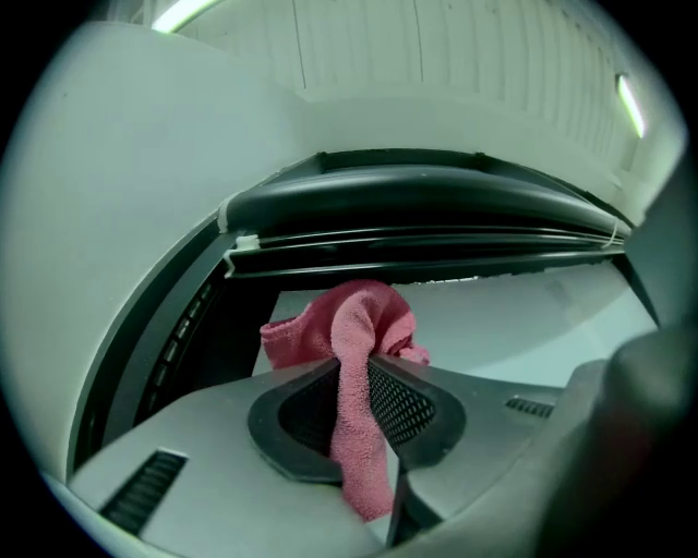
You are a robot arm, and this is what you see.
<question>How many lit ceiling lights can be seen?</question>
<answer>Two</answer>
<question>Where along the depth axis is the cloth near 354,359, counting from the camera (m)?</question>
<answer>0.095</answer>
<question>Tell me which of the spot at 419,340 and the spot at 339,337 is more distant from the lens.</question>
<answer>spot at 419,340</answer>
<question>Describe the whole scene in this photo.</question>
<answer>A gripper with black textured pads is holding a pink cloth in front of a pale surface. Behind it is a long black rounded bar, with large pale panels around it. Bright strip lights shine from a white ceiling overhead.</answer>
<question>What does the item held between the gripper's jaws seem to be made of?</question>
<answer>Soft, fuzzy fabric</answer>
